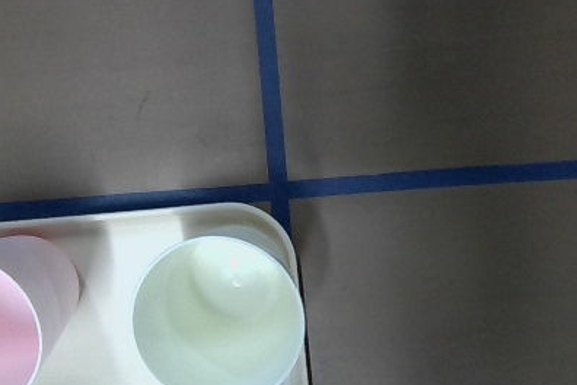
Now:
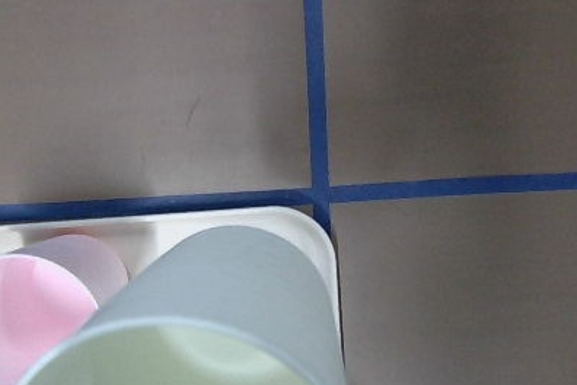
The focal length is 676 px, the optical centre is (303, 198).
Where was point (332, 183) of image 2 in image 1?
[290, 177]
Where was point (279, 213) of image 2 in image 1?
[236, 210]
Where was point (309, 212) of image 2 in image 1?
[267, 209]
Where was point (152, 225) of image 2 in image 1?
[103, 224]
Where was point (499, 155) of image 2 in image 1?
[463, 146]
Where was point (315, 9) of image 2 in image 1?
out of view
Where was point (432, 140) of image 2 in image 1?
[393, 132]
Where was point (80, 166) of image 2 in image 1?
[28, 166]
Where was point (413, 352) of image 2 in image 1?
[381, 357]
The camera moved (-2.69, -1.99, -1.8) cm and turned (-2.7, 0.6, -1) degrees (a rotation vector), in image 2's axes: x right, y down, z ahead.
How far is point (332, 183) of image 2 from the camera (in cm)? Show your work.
In image 1: (290, 177)
Lens distortion: small
Without the rotation = (290, 177) rotated by (2.7, -0.6, 1) degrees = (284, 145)
Shift in x = 284 - 332 = -48 px
Pixels from centre = 284 - 303 = -19 px
Depth = (focal length * move right - pixels from centre * move ahead) / shift = (676 * (-2.69) - (-19) * (-1.8)) / (-48) = (-1818.44 - 34.2) / (-48) = -1852.64 / (-48) = 38.6 cm
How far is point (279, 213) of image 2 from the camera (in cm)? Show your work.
In image 1: (236, 210)
Lens distortion: small
Without the rotation = (236, 210) rotated by (2.7, -0.6, 1) degrees = (229, 177)
Shift in x = 229 - 279 = -50 px
Pixels from centre = 229 - 303 = -74 px
Depth = (focal length * move right - pixels from centre * move ahead) / shift = (676 * (-2.69) - (-74) * (-1.8)) / (-50) = (-1818.44 - 133.2) / (-50) = -1951.64 / (-50) = 39.0 cm
